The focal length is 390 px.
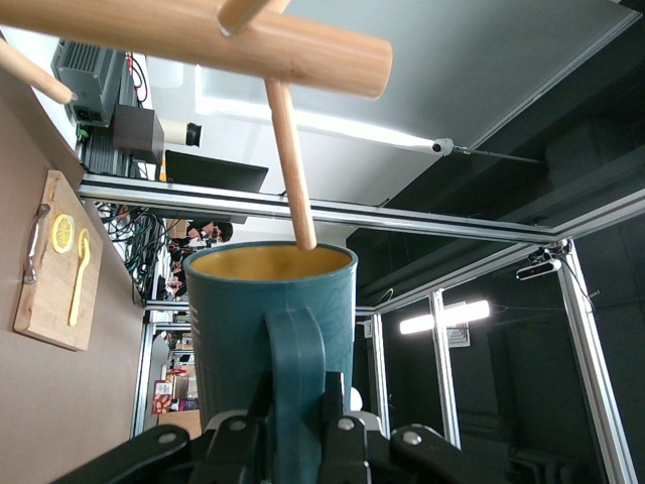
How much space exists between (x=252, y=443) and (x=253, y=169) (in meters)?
1.219

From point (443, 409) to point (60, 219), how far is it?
1451 millimetres

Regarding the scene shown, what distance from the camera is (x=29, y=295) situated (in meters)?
0.519

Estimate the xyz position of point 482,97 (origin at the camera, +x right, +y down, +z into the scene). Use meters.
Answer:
(1.393, -1.327, 3.455)

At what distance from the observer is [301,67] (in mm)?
149

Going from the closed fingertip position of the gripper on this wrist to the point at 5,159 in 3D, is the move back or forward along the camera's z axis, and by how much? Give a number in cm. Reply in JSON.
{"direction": "forward", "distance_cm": 28.7}

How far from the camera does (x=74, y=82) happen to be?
60.5 centimetres

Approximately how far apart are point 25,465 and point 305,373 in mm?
686

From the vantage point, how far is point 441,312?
1.627m

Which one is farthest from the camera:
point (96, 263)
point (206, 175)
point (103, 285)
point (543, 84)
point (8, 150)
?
point (543, 84)

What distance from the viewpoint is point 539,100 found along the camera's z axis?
349.6 centimetres

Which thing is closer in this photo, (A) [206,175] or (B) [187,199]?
(B) [187,199]

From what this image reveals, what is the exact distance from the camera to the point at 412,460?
0.101 metres

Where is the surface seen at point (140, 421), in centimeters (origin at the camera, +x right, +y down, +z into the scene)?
(-95.4, 90.4, 199.6)

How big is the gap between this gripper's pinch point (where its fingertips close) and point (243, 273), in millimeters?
68

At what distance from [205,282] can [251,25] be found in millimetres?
92

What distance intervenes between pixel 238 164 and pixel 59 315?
0.743m

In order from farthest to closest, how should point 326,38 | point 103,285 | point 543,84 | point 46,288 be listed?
point 543,84 → point 103,285 → point 46,288 → point 326,38

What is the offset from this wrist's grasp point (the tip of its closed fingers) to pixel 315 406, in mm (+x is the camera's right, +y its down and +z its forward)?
(7, -9, -34)

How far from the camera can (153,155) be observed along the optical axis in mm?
801

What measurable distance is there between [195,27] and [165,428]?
12.9 centimetres

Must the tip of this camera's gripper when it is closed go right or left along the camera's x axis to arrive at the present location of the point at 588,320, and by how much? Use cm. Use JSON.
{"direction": "right", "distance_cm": 67.2}

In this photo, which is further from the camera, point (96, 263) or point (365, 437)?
point (96, 263)

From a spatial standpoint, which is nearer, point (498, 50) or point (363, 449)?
point (363, 449)

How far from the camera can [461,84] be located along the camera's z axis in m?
3.281

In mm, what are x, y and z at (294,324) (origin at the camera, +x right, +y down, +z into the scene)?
(-11, 26, 133)

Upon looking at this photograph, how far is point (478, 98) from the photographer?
3.461 m
